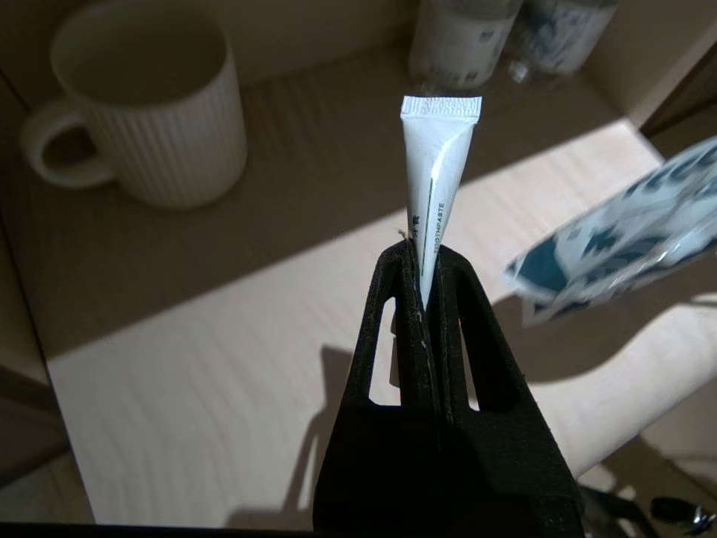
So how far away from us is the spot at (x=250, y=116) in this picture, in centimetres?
About 37.1 centimetres from the camera.

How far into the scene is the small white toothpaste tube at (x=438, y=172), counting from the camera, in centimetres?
The depth is 11.1 centimetres.

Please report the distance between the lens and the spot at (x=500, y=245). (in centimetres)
It's about 34.0 centimetres away.

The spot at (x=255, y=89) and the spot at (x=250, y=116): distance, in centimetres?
The distance is about 2.8 centimetres.

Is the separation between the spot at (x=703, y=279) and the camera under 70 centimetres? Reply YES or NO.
YES

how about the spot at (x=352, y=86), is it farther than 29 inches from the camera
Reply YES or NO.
NO

